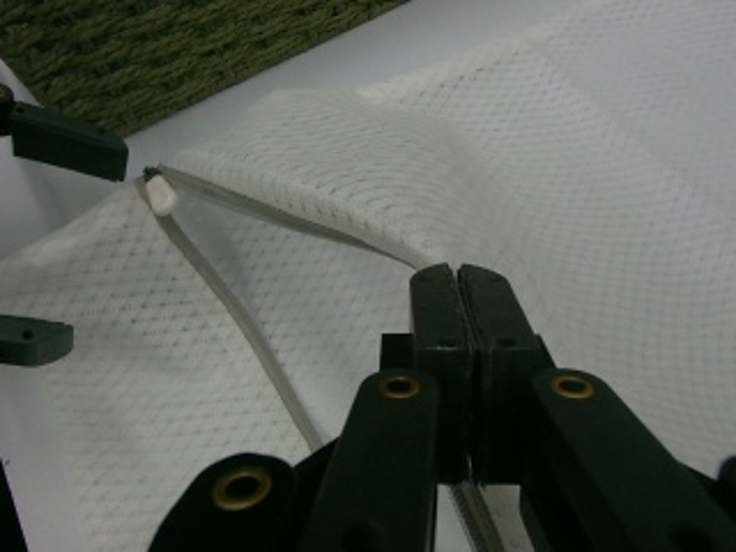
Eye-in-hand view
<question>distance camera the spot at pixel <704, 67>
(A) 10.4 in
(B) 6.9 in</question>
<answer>A</answer>
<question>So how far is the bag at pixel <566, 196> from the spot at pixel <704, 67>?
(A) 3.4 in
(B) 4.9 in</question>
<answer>B</answer>
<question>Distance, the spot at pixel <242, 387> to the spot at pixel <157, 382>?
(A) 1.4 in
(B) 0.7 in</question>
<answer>A</answer>
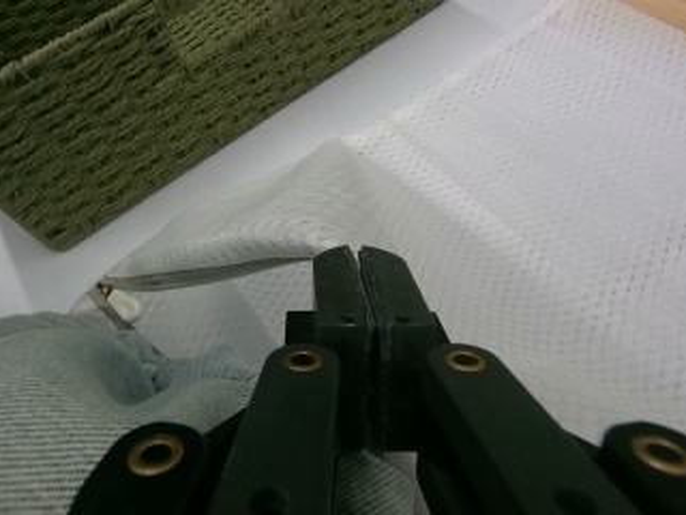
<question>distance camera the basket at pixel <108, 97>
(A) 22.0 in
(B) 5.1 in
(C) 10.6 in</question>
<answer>C</answer>
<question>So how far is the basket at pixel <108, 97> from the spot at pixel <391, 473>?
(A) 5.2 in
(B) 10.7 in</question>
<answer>B</answer>
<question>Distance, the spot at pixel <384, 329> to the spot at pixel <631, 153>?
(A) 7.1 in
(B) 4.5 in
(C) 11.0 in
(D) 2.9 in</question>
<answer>C</answer>
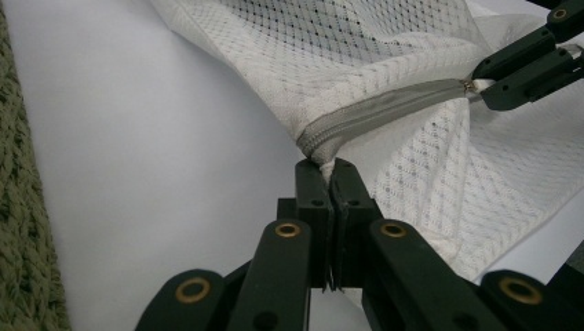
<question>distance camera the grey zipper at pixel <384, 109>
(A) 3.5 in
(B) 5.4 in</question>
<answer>B</answer>
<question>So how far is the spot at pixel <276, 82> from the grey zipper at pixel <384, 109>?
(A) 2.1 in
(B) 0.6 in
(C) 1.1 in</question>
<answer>A</answer>
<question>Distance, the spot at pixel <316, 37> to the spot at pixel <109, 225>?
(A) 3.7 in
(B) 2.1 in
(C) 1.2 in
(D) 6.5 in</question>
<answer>D</answer>
